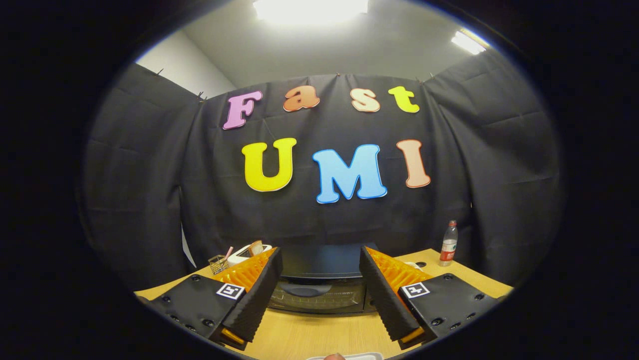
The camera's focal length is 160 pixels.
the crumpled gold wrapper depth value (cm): not in this picture
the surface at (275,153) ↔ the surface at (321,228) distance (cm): 50.0
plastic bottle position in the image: (449,243)
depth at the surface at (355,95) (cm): 88.2
